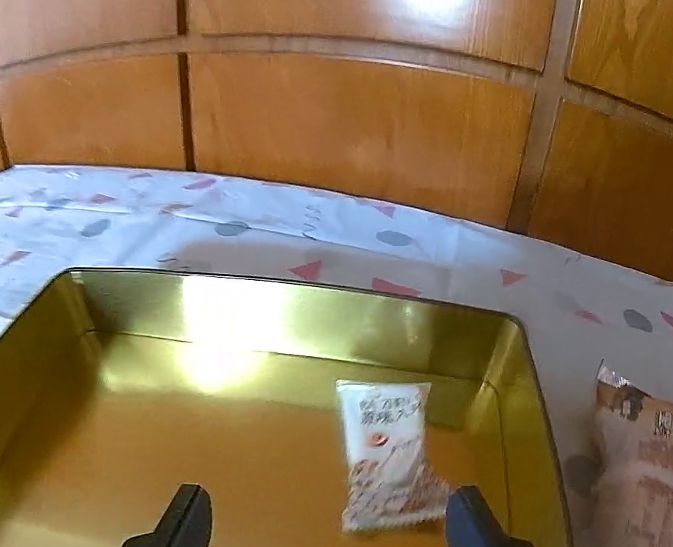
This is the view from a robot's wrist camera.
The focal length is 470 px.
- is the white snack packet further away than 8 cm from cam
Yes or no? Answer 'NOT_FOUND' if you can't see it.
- yes
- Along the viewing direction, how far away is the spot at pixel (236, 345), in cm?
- roughly 27 cm
